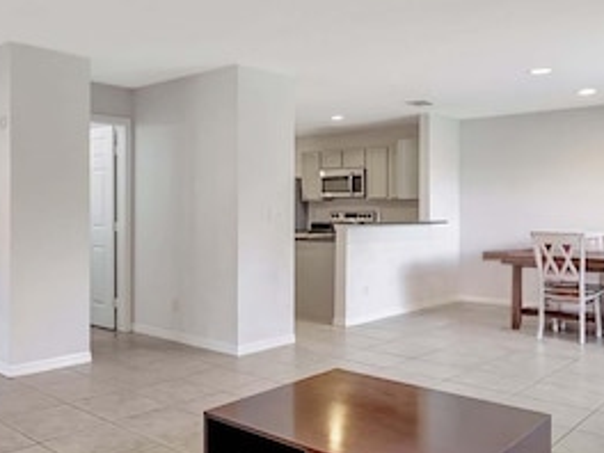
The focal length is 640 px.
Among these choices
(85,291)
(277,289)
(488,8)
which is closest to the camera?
(488,8)

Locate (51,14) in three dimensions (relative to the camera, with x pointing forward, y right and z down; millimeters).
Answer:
(3609, -1505, -1268)

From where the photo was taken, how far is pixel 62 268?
4.57 metres

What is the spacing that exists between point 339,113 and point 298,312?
2.44m

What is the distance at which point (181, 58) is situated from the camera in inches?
191

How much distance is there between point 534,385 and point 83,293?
328cm

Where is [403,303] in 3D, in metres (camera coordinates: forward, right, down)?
(7.88, 1.12, 0.90)

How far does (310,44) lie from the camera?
4638 mm

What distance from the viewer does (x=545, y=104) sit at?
7.67 metres

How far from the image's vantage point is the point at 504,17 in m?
4.15

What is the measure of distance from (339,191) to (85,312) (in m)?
5.34

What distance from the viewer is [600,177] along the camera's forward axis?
7990 mm

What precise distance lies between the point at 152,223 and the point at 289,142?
1.47 meters

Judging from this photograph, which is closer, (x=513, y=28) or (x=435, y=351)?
(x=513, y=28)

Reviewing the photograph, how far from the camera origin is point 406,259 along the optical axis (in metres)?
7.91

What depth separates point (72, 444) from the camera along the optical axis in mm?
3092

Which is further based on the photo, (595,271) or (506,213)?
(506,213)

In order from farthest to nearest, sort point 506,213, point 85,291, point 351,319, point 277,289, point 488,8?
1. point 506,213
2. point 351,319
3. point 277,289
4. point 85,291
5. point 488,8

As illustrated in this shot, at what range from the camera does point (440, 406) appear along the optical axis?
3039 mm

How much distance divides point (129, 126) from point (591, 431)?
4.39m

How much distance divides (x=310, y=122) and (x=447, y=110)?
67.1 inches

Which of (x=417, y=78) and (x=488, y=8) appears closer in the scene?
(x=488, y=8)

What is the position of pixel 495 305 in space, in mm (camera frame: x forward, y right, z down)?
(8637, 2323, 990)
